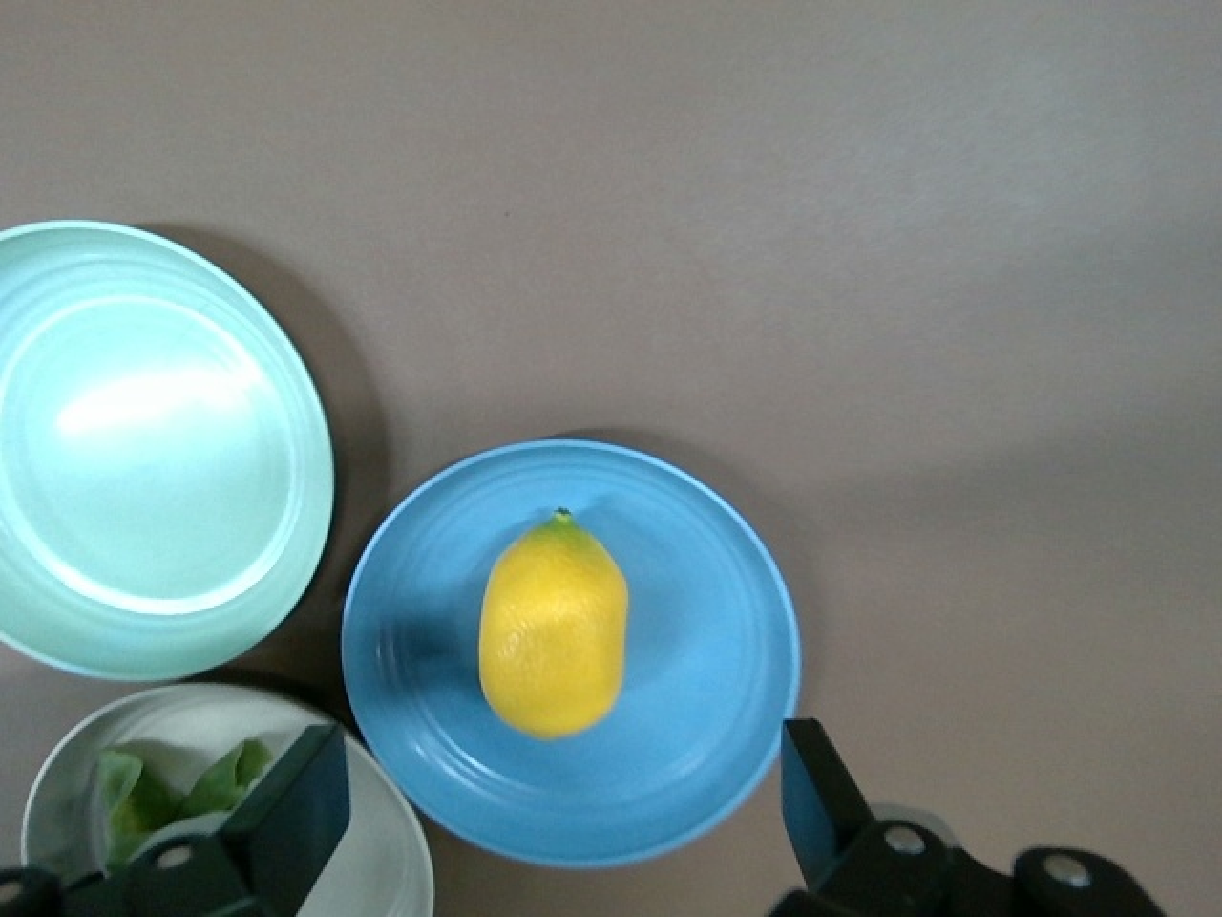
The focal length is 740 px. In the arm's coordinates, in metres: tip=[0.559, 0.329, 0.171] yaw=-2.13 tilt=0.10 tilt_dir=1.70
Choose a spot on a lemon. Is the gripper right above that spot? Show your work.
Lemon: pixel (554, 619)
Spot straight below the gripper: (611, 548)
Gap right in the image ≈ -0.020 m
Gap up in the image ≈ -0.019 m
Image right, in the arm's axes = (cos(yaw), sin(yaw)) = (cos(-2.13), sin(-2.13)) = (-0.531, -0.848)
Image up, in the arm's axes = (-sin(yaw), cos(yaw)) = (0.848, -0.531)
Move = gap right × image right + gap up × image up = -0.020 × (-0.531, -0.848) + (-0.019) × (0.848, -0.531) = (-0.005, 0.027) m
Target = tip + move = (0.559, 0.329) + (-0.005, 0.027) = (0.554, 0.356) m
Length of the move = √((-0.005)² + 0.027²) = 0.027 m
Lined up (within 0.02 m)? 0.027 ≥ 0.02, so no
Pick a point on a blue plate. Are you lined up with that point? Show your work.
Blue plate: pixel (625, 791)
Spot straight below the gripper: (611, 548)
Gap right in the image ≈ 0.003 m
Gap up in the image ≈ -0.124 m
Image right, in the arm's axes = (cos(yaw), sin(yaw)) = (cos(-2.13), sin(-2.13)) = (-0.531, -0.848)
Image up, in the arm's axes = (-sin(yaw), cos(yaw)) = (0.848, -0.531)
Move = gap right × image right + gap up × image up = 0.003 × (-0.531, -0.848) + (-0.124) × (0.848, -0.531) = (-0.107, 0.063) m
Target = tip + move = (0.559, 0.329) + (-0.107, 0.063) = (0.452, 0.392) m
Length of the move = √((-0.107)² + 0.063²) = 0.124 m
Lined up (within 0.02 m)? 0.124 ≥ 0.02, so no
